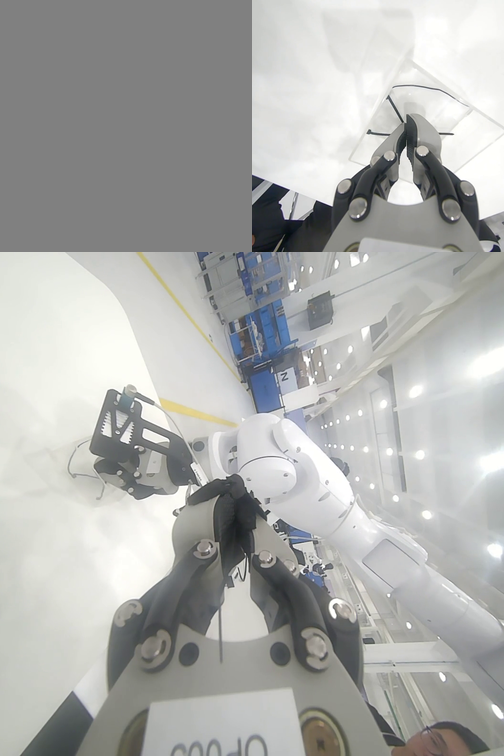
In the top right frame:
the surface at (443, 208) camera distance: 5.3cm
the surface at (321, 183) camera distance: 21.8cm
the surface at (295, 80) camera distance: 13.0cm
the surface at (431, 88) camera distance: 10.7cm
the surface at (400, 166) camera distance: 17.3cm
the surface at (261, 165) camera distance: 20.9cm
